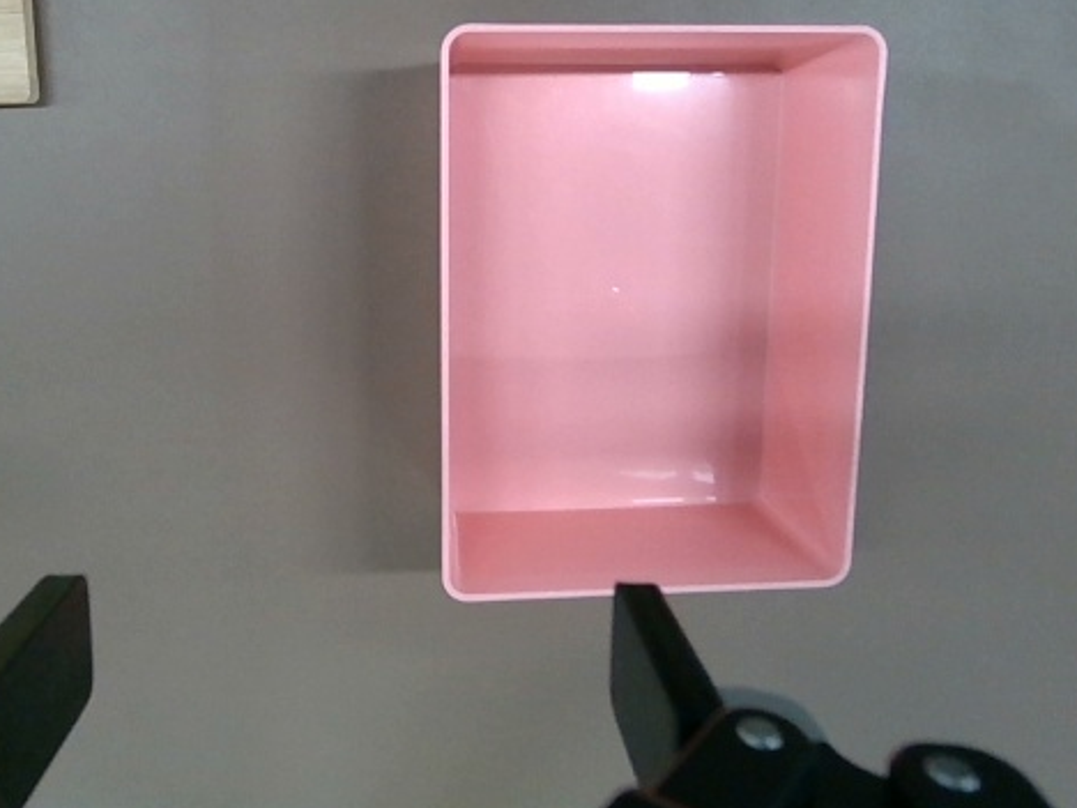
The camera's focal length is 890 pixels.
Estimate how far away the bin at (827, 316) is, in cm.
52.9
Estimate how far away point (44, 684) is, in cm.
13.1
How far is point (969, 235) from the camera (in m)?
0.60
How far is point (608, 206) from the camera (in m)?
0.58
